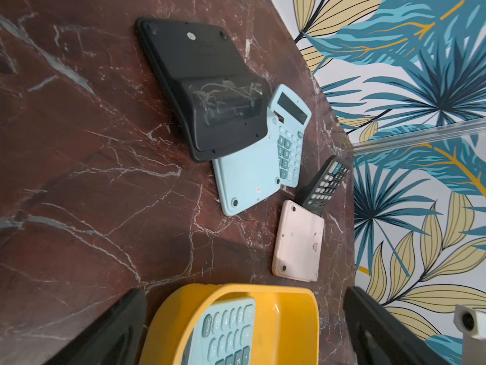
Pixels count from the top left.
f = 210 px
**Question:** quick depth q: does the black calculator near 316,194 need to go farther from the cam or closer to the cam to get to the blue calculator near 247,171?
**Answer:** Closer.

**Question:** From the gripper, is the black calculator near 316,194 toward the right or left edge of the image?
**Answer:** Right.

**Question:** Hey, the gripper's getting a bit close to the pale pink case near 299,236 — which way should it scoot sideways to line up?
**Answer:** Right.

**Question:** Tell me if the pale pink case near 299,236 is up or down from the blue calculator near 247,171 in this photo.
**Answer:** Down.

